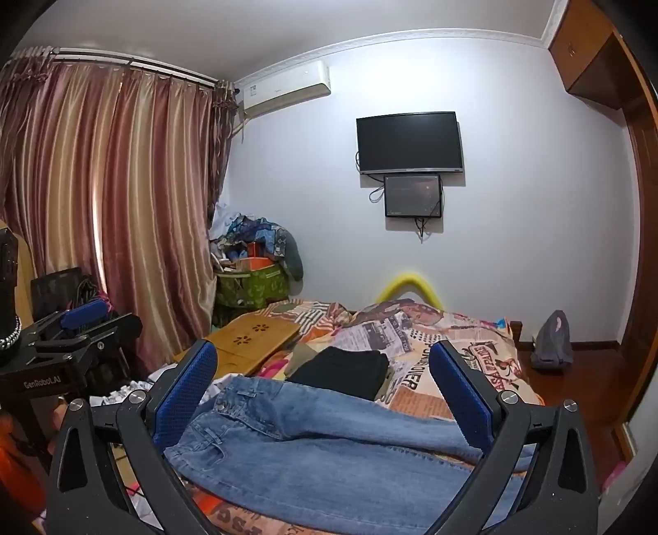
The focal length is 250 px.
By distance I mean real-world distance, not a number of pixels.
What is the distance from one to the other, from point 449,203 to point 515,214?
1.589 feet

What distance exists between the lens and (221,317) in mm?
2102

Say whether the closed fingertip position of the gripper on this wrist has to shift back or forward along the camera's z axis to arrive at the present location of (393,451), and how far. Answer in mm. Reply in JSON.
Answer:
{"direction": "forward", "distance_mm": 207}

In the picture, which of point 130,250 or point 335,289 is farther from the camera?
point 335,289

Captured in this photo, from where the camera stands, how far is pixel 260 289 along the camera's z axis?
1.828 m

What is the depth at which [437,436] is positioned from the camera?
13.62 inches

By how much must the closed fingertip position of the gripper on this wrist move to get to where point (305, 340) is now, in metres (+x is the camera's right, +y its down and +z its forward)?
(-0.075, 0.280, 1.025)

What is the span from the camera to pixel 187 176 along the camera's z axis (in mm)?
1730

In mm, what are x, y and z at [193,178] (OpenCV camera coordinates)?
(-1051, -777, 1794)

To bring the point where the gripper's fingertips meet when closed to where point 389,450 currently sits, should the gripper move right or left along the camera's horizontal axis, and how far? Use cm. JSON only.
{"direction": "right", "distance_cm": 11.5}

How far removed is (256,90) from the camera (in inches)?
70.97

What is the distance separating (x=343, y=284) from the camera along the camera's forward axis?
1981 mm

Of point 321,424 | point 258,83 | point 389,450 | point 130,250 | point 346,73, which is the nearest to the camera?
point 389,450

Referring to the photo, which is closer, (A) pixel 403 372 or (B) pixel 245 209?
(A) pixel 403 372

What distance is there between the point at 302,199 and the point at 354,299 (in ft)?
2.924

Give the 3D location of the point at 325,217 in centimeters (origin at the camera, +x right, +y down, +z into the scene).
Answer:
(3.1, -42.5, 193.2)

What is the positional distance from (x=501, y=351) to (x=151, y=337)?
1893 millimetres

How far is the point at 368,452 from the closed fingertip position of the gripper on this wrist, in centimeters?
34.6

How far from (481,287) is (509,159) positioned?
915mm

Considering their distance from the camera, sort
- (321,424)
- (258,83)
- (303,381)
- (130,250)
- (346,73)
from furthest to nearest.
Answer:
1. (258,83)
2. (346,73)
3. (130,250)
4. (303,381)
5. (321,424)

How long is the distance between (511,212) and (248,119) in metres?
2.369

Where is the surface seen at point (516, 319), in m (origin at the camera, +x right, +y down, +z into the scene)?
(1.420, 0.340, 1.418)

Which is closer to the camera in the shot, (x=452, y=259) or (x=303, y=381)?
(x=303, y=381)

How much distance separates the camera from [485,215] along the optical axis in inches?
55.16

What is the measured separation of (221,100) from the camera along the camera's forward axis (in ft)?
6.084

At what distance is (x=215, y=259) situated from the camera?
6.350 ft

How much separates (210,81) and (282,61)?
71.2cm
